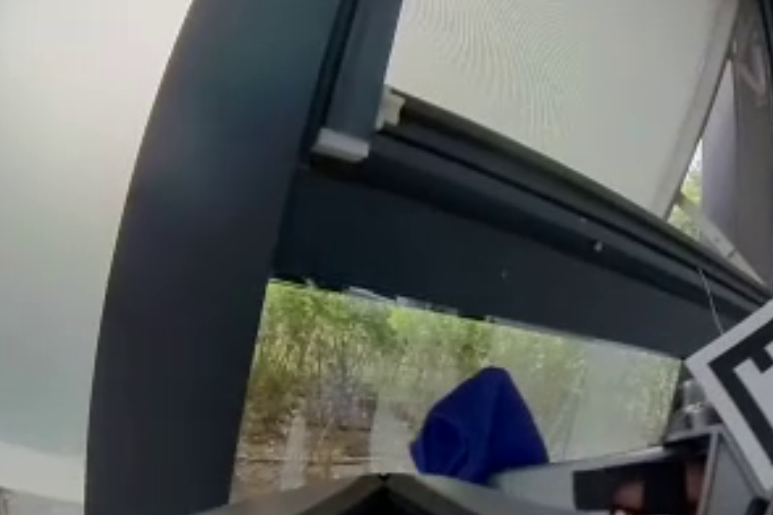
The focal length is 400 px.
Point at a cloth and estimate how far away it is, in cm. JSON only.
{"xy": [474, 426], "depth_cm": 20.8}
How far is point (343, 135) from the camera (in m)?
0.229
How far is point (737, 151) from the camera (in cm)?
65.8
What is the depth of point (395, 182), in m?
0.258
